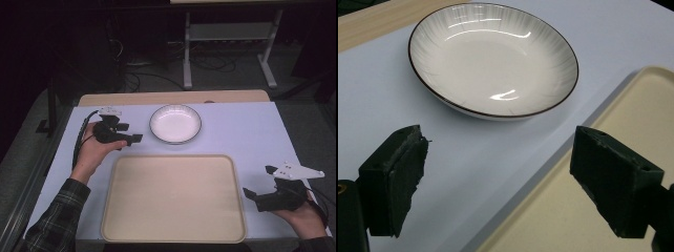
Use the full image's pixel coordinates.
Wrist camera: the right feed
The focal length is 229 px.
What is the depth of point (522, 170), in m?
0.209
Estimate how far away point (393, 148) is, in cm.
7.6
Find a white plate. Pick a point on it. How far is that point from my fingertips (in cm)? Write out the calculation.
Where the fingertips would meet: pixel (497, 141), depth ~ 11.4 cm
White plate: pixel (494, 58), depth ~ 28.4 cm
Forward = object depth - fingertip depth = 28.4 - 11.4 = 17.0 cm
Right of the fingertips ~ 1.1 cm
Down from the fingertips ~ -9.2 cm
Total distance = sqrt(forward**2 + right**2 + down**2) = sqrt(17.0**2 + 1.1**2 + (-9.2)**2) = 19.4 cm
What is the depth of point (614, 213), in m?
0.075
